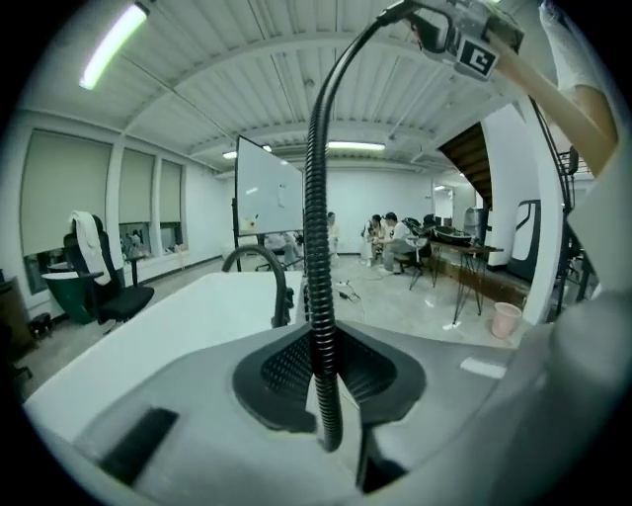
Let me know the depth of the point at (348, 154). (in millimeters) about 3788 mm
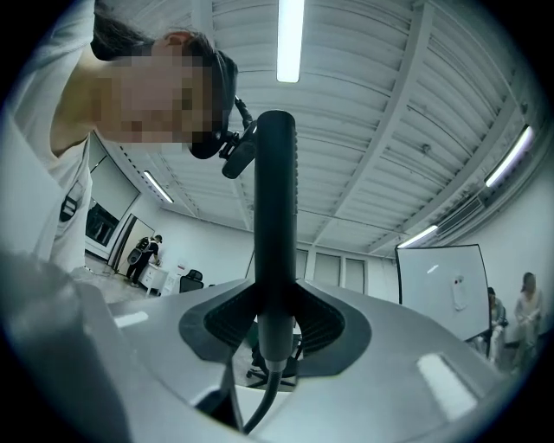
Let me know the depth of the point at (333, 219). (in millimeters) about 2387 mm
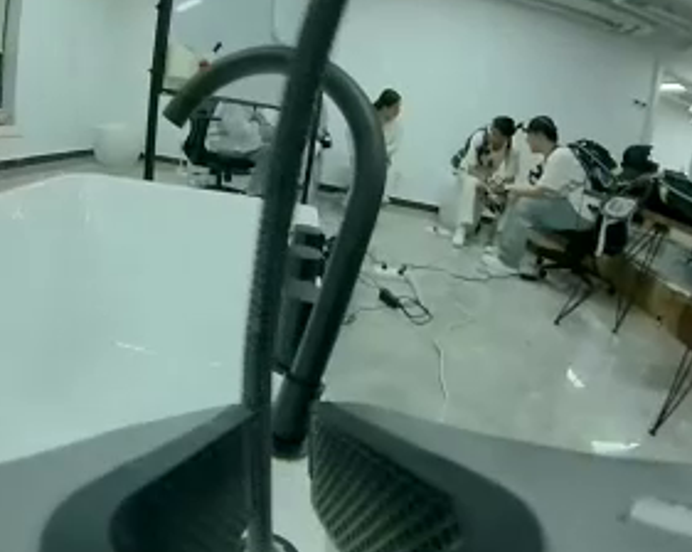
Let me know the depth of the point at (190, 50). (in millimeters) about 971 mm
